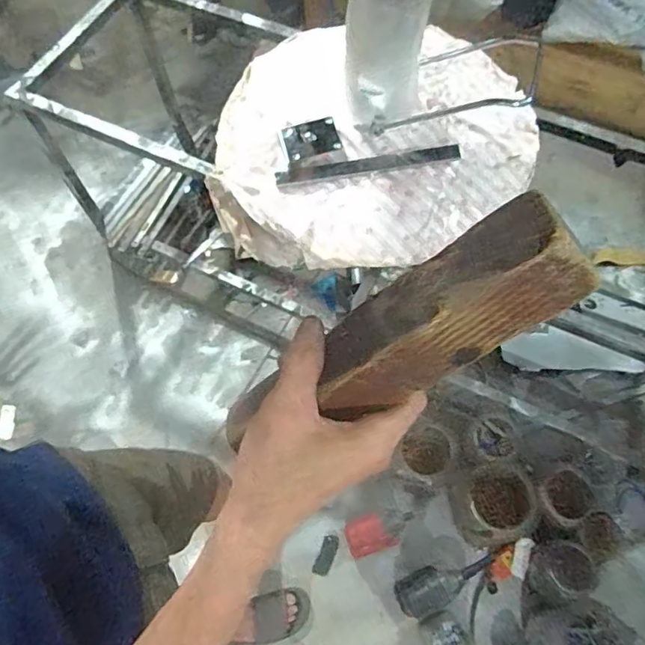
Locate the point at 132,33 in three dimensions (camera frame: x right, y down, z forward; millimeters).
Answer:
(-709, -1077, 2030)

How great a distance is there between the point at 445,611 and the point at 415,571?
0.108 meters

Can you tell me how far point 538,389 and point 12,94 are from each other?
150.9 centimetres

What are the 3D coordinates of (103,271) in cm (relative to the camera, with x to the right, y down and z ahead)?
(-70.0, -16.1, 174.2)

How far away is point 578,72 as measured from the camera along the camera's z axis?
1.731m

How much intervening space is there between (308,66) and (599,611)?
4.489 ft

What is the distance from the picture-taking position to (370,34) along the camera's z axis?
88.1 cm

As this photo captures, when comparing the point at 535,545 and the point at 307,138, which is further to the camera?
the point at 535,545

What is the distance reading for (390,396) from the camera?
316 mm

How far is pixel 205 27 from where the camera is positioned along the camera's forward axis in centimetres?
221.6

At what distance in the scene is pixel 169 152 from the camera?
45.21 inches

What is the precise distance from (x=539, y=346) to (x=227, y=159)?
3.287 feet

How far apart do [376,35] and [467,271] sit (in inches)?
29.42

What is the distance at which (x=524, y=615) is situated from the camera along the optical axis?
50.64 inches

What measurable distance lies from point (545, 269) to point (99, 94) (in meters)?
2.174

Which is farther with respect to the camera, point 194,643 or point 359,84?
point 359,84

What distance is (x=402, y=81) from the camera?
945 mm

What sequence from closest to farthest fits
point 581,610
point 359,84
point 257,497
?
point 257,497 → point 359,84 → point 581,610

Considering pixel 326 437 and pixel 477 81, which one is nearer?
pixel 326 437

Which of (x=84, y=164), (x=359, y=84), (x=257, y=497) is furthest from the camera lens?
(x=84, y=164)

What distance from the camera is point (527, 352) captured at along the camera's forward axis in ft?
5.058

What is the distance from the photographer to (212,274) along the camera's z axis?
1.579 metres

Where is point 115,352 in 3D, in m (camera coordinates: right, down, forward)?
(-0.615, 0.088, 1.620)
